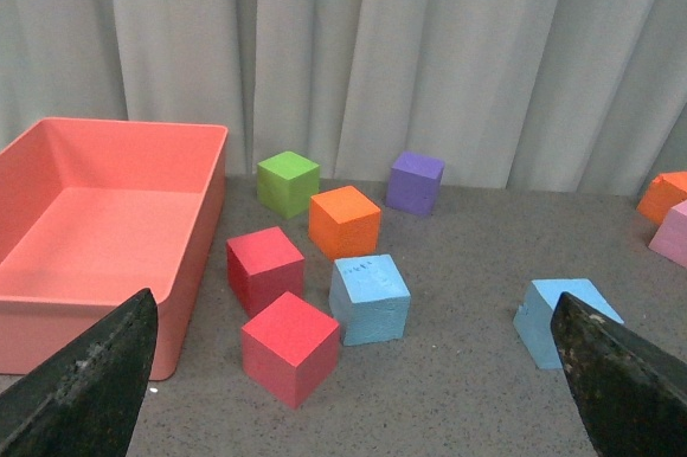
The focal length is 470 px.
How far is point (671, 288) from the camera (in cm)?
55.4
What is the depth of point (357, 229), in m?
0.539
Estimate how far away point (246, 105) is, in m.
0.694
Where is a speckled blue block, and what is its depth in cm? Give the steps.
Location: (370, 296)
Endpoints: (364, 258), (375, 341)
Span in pixels = sqrt((375 - 364)**2 + (341 - 258)**2) = 84 px
Real span ~ 8.0 cm
Depth = focal length * real span / span in pixels = 470 * 8.0 / 84 = 44.8 cm
